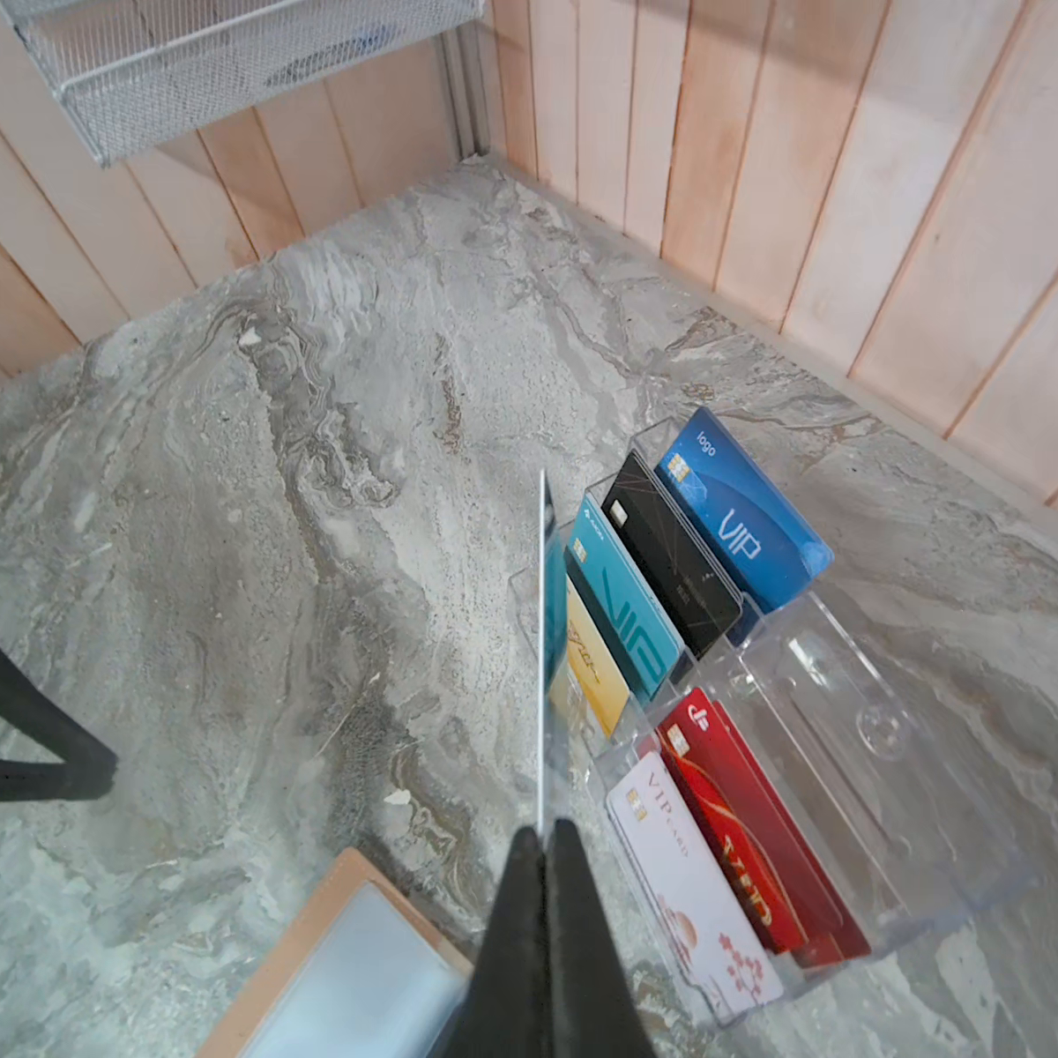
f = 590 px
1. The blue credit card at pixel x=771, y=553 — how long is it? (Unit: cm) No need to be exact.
approx. 8 centimeters
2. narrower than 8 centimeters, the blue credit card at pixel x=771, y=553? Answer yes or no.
yes
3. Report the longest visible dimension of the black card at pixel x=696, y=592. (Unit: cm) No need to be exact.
approx. 9 centimeters
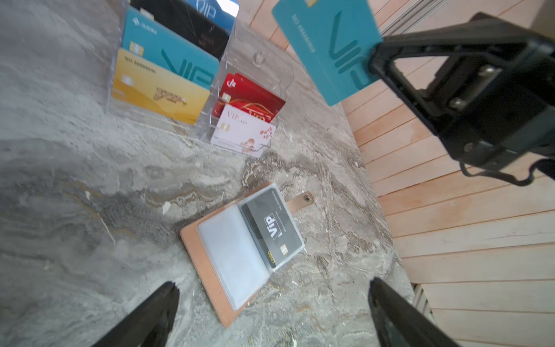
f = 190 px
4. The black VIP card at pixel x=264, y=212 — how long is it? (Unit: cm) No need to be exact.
approx. 9 centimeters
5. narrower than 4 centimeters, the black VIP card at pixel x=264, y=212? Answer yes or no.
no
